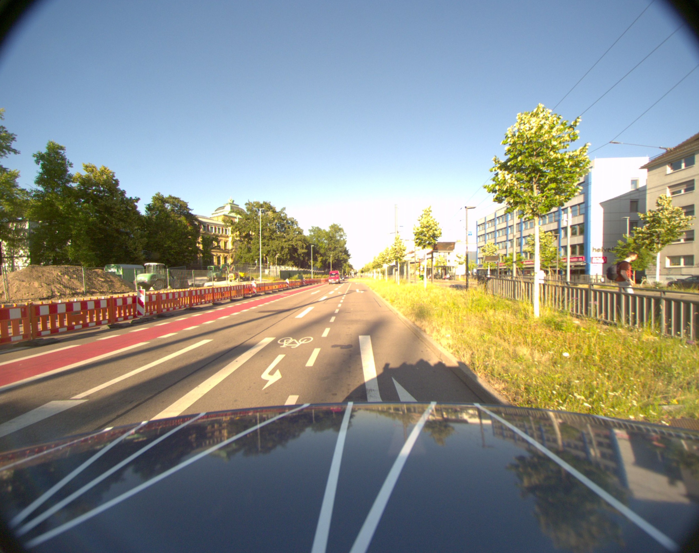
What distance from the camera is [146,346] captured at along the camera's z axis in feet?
21.1

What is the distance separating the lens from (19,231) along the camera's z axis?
126 ft

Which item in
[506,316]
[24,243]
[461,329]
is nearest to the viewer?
[461,329]

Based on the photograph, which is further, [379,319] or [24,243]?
[24,243]

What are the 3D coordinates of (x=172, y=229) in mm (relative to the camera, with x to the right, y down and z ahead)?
(-32851, -9085, 45242)

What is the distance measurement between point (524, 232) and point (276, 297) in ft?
186

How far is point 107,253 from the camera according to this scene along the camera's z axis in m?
36.6

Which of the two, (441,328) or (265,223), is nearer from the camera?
(441,328)

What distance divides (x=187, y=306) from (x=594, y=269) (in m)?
53.9

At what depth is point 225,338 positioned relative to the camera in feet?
22.5

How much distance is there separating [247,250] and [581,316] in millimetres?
79404

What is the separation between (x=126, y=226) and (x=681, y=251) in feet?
238

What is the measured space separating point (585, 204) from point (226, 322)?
2100 inches

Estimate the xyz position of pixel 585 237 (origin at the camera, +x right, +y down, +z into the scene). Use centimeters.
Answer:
(3756, -671, 3926)

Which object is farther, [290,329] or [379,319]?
[379,319]

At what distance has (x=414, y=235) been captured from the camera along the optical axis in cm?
1587

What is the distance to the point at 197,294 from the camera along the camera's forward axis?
1366 centimetres

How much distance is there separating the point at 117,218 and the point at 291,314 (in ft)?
141

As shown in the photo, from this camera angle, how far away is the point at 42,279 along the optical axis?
15.4 meters

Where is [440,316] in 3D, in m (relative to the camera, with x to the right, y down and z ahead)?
(2.96, 1.22, 8.08)

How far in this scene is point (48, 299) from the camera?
14289 millimetres

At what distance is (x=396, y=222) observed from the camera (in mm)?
29476

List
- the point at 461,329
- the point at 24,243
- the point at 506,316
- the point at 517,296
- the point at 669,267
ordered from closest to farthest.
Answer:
the point at 461,329, the point at 506,316, the point at 517,296, the point at 669,267, the point at 24,243
